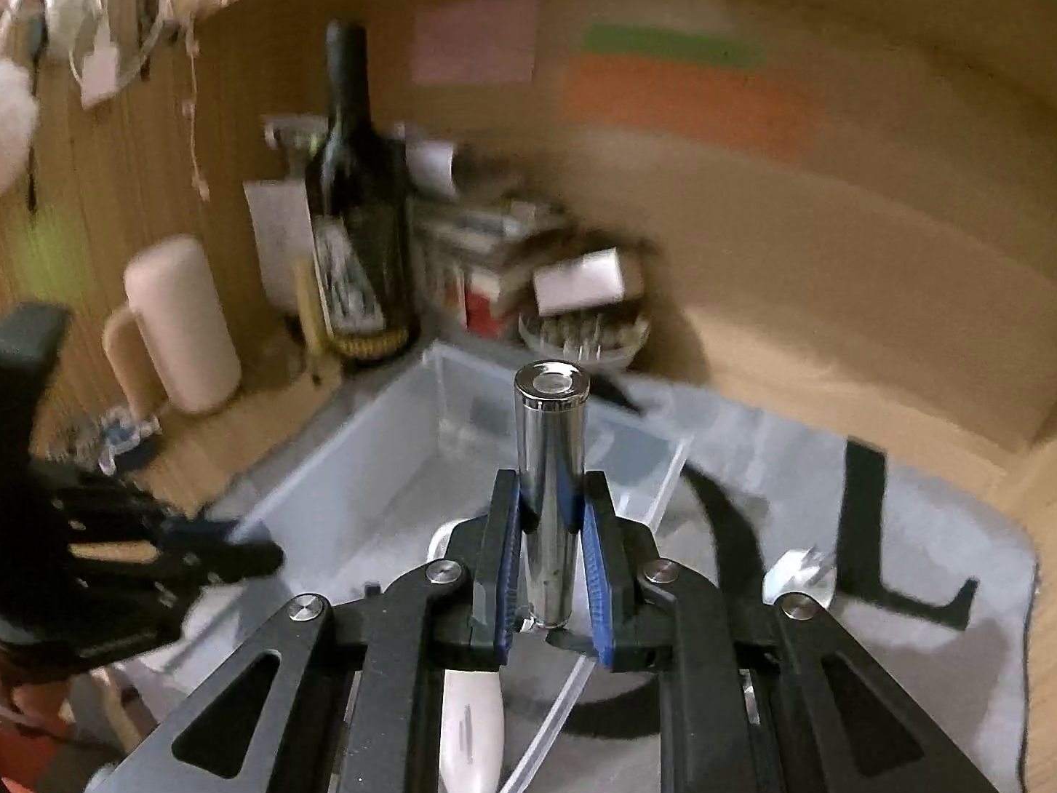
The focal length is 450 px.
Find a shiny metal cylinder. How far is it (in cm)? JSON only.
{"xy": [549, 468], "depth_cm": 10.2}
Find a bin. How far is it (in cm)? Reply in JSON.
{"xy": [383, 468], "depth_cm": 25.1}
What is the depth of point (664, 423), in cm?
33.2
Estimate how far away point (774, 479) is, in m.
0.288
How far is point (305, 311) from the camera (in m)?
0.373
